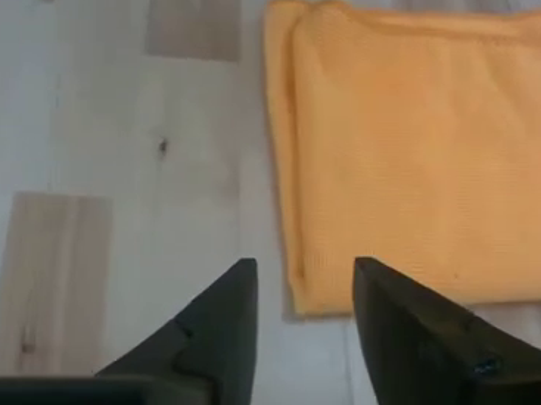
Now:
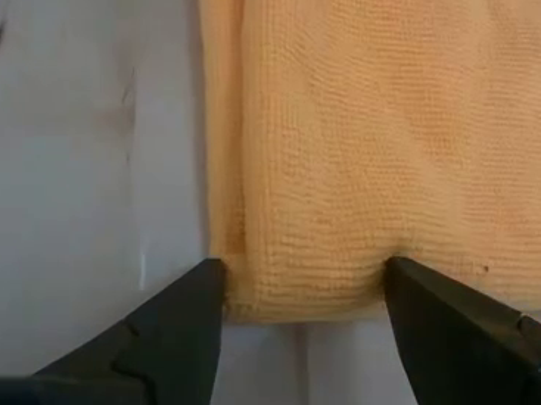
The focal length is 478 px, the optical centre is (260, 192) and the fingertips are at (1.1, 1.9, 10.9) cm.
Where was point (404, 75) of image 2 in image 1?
[399, 158]
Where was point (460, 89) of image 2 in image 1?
[437, 163]
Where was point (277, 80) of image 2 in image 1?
[317, 167]
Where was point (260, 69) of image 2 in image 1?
[306, 162]
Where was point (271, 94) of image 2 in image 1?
[313, 176]
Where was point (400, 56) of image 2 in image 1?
[395, 147]
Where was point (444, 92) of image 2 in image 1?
[426, 166]
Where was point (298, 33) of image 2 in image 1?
[328, 139]
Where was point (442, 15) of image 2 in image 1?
[423, 119]
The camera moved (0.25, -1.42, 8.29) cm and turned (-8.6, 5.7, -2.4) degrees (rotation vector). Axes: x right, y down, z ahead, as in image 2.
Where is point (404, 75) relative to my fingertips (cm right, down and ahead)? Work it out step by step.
Match in image 1: (399, 158)
Lens distortion: small
With the camera's turn undone = (399, 158) rotated by (8.6, -5.7, 2.4) degrees = (354, 91)
Disparity in x = 354 - 404 = -50 px
Pixels from centre = 354 - 260 = 94 px
Depth = (focal length × move right - pixels from centre × move ahead) / disparity = (478 × 0.25 - 94 × 8.29) / (-50) = (119.5 - 779.26) / (-50) = -659.76 / (-50) = 13.2 cm
Right of the camera = (x - centre x) × depth / focal length = (404 - 260) × 13.2 / 478 = 4.0 cm
Down from the camera = (y - centre y) × depth / focal length = (75 - 192) × 13.2 / 478 = -3.2 cm
From the fingertips = (right, down, depth) - fingertips = (4.0, -3.2, 13.2) - (1.1, 1.9, 10.9) = (2.9, -5.1, 2.3) cm
Is that point where the fingertips would close? no
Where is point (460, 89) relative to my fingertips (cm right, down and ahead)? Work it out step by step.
Match in image 1: (437, 163)
Lens distortion: small
With the camera's turn undone = (437, 163) rotated by (8.6, -5.7, 2.4) degrees = (390, 98)
Disparity in x = 390 - 460 = -70 px
Pixels from centre = 390 - 260 = 130 px
Depth = (focal length × move right - pixels from centre × move ahead) / disparity = (478 × 0.25 - 130 × 8.29) / (-70) = (119.5 - 1077.7) / (-70) = -958.2 / (-70) = 13.7 cm
Right of the camera = (x - centre x) × depth / focal length = (460 - 260) × 13.7 / 478 = 5.7 cm
Down from the camera = (y - centre y) × depth / focal length = (89 - 192) × 13.7 / 478 = -3.0 cm
From the fingertips = (right, down, depth) - fingertips = (5.7, -3.0, 13.7) - (1.1, 1.9, 10.9) = (4.6, -4.9, 2.8) cm
Is that point where the fingertips would close? no
